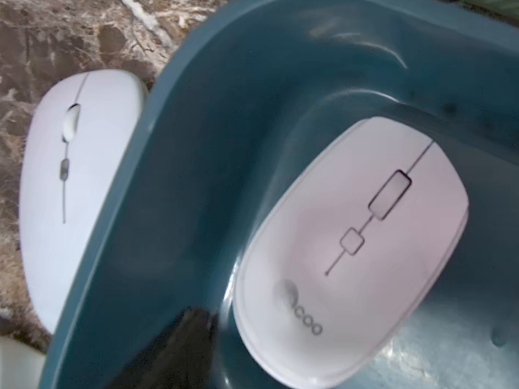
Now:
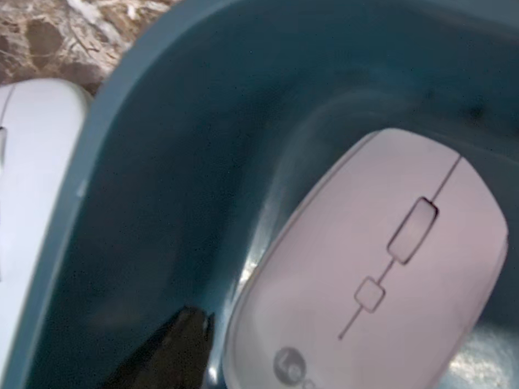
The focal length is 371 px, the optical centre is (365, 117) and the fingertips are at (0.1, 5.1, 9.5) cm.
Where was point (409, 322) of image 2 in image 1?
[383, 265]
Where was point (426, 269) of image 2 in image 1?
[399, 224]
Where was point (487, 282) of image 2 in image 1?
[450, 241]
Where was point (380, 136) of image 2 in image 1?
[369, 123]
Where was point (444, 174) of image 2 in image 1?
[418, 154]
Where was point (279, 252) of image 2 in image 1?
[282, 205]
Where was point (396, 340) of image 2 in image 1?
[371, 279]
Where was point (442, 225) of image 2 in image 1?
[413, 192]
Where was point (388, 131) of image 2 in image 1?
[375, 119]
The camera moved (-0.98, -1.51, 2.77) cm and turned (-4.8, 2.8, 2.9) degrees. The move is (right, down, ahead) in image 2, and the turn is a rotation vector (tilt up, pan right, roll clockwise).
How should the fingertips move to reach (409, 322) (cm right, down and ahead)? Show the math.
Same point in image 1: (383, 265)
Lens distortion: small
With the camera's turn undone = (383, 265) rotated by (4.8, -2.8, -2.9) degrees = (371, 229)
Shift in y = 229 − 322 = -93 px
Pixels from centre = 229 − 117 = 112 px
Depth = (focal length × move down − pixels from centre × move ahead) ÷ shift = (371 × (-1.51) − 112 × 2.77) ÷ (-93) = (-560.21 − 310.24) ÷ (-93) = -870.45 ÷ (-93) = 9.4 cm
Right of the camera ≈ 1.1 cm
Down from the camera ≈ 4.8 cm
Offset = (right, down, depth) − fingertips = (1.1, 4.8, 9.4) − (0.1, 5.1, 9.5) = (1.0, -0.3, -0.1) cm
Between the fingers? yes
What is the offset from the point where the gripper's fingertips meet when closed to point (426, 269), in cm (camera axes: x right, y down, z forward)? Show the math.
Same point in image 1: (399, 224)
Lens distortion: small
With the camera's turn undone = (399, 224) rotated by (4.8, -2.8, -2.9) degrees = (385, 189)
Shift in y = 189 − 269 = -80 px
Pixels from centre = 189 − 117 = 72 px
Depth = (focal length × move down − pixels from centre × move ahead) ÷ shift = (371 × (-1.51) − 72 × 2.77) ÷ (-80) = (-560.21 − 199.44) ÷ (-80) = -759.65 ÷ (-80) = 9.5 cm
Right of the camera ≈ 1.6 cm
Down from the camera ≈ 3.6 cm
Offset = (right, down, depth) − fingertips = (1.6, 3.6, 9.5) − (0.1, 5.1, 9.5) = (1.5, -1.5, 0.0) cm
Between the fingers? maybe
